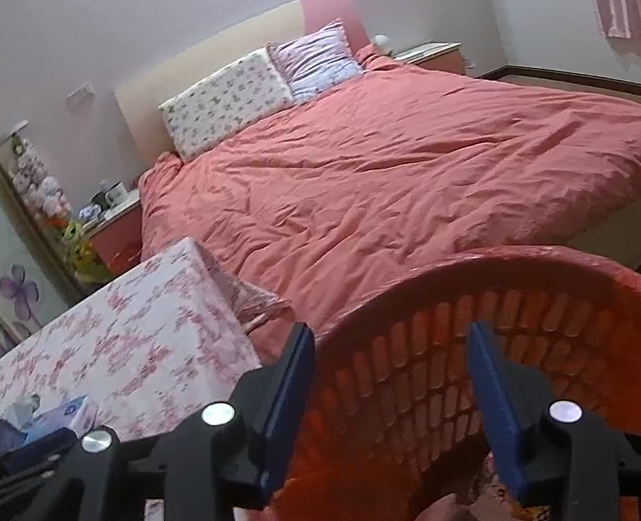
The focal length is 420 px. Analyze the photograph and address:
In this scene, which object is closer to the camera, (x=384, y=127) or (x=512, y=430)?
(x=512, y=430)

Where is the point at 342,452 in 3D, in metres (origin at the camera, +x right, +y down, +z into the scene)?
(0.013, 0.151, 0.308)

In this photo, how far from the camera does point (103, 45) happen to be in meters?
1.945

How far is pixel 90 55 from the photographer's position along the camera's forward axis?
194.3cm

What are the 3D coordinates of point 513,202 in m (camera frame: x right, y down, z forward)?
(0.352, -0.105, 0.713)

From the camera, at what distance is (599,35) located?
1.831m

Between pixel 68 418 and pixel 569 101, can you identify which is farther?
pixel 569 101

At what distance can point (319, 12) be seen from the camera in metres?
2.161

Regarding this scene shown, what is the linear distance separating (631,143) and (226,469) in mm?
1008

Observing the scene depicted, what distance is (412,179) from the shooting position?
3.214 feet

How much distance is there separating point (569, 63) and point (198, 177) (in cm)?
237.1

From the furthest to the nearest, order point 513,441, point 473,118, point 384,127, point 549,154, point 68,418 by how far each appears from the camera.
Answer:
point 384,127
point 473,118
point 549,154
point 68,418
point 513,441

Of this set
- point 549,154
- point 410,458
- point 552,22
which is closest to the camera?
point 410,458

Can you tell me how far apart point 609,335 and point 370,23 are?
2.617 metres

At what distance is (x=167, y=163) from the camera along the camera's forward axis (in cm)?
204.7

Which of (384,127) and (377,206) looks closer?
(377,206)

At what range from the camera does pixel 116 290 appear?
507 mm

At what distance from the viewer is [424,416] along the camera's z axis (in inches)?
14.40

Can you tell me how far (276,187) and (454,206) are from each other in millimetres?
671

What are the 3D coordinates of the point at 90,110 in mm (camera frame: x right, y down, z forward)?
(-1367, -822, 2077)

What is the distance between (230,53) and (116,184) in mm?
987

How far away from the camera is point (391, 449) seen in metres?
0.354

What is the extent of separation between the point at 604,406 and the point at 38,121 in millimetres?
2724
